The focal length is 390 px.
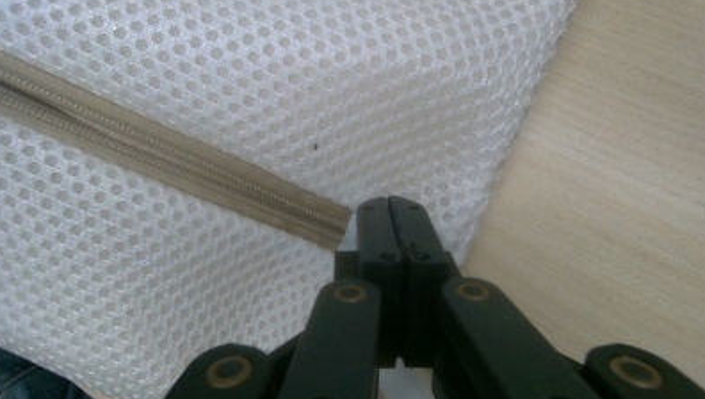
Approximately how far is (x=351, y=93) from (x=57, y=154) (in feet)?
0.334

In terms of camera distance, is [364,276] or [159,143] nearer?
[364,276]

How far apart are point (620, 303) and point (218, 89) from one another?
15.1 centimetres

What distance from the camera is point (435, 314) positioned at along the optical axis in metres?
0.074

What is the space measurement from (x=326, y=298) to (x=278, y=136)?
0.253ft

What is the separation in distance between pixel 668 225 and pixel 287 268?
0.125m

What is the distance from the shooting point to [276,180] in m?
0.134

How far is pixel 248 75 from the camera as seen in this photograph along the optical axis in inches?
5.09

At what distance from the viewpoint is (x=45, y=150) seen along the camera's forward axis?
13.0 cm

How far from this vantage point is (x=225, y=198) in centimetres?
12.1

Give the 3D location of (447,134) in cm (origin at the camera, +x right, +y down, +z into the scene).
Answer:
(3.3, -2.3, 13.6)

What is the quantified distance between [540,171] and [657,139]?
0.120ft

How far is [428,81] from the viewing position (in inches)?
5.13

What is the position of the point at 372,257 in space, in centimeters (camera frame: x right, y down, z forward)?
(0.4, 1.2, 7.8)

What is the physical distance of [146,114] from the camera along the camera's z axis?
0.417 feet

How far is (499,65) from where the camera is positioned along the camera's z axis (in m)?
0.131

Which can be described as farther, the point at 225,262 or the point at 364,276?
the point at 225,262

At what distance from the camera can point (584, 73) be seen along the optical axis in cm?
13.1

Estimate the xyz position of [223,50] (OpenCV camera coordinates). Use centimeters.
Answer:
(-4.3, -5.0, 12.9)

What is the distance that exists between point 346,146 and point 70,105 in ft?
0.311
